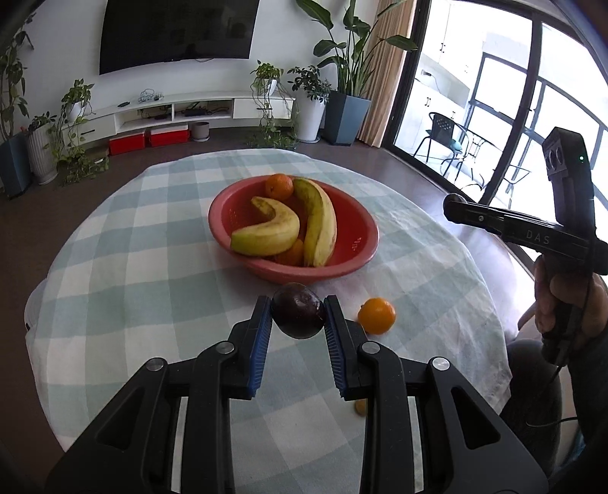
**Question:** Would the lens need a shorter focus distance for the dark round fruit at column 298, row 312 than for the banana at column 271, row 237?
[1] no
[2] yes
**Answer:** [2]

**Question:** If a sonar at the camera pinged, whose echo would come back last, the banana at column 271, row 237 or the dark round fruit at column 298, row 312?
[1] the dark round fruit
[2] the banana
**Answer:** [2]

